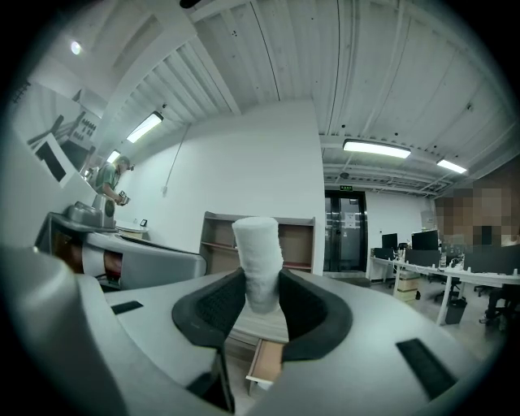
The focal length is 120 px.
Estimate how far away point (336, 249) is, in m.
3.207
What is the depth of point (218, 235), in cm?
105.0
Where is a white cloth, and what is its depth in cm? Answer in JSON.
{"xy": [255, 233], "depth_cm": 9.3}
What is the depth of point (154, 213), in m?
1.403
